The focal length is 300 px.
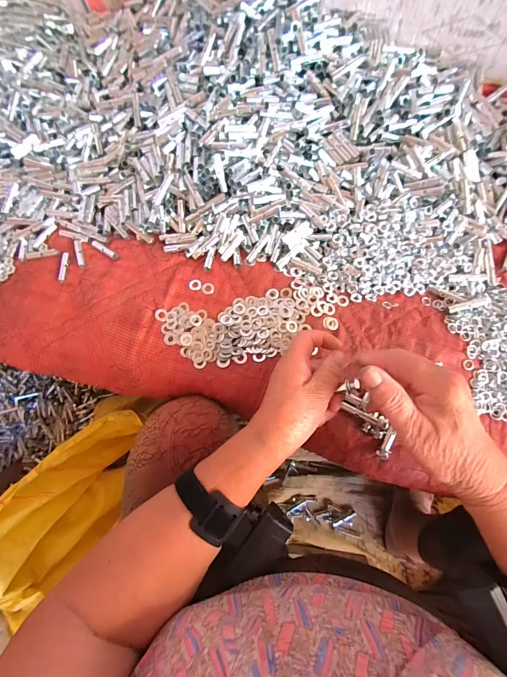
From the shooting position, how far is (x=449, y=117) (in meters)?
0.40

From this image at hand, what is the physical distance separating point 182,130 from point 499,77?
1.438 feet

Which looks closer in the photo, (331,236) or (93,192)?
(331,236)

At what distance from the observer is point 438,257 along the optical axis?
385 millimetres

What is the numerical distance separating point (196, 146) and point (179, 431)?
366 mm

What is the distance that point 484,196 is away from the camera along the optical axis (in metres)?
0.40

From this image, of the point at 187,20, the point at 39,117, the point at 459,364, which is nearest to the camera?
the point at 459,364

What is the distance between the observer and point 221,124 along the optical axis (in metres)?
0.39

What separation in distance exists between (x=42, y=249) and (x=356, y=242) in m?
0.43

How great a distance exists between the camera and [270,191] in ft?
1.32

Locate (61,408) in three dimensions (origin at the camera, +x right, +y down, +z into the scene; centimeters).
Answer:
(-45.9, 16.7, 71.9)

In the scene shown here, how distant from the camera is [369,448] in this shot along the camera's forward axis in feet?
1.16

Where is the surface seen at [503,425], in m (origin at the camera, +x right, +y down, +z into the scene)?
(0.280, 0.098, 0.337)

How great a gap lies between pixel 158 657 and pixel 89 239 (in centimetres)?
45.7

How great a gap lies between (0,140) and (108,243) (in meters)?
0.21

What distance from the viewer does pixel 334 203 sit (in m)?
0.40

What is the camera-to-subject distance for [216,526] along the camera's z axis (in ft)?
0.83

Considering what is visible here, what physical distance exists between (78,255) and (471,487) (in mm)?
504

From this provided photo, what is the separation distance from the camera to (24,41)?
46.1 centimetres

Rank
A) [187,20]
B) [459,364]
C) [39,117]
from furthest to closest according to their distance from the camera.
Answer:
[39,117], [187,20], [459,364]

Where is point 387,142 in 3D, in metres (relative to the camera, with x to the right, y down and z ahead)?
(0.182, -0.266, 0.409)

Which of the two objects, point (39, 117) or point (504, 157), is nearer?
point (504, 157)

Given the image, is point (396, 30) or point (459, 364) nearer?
point (459, 364)
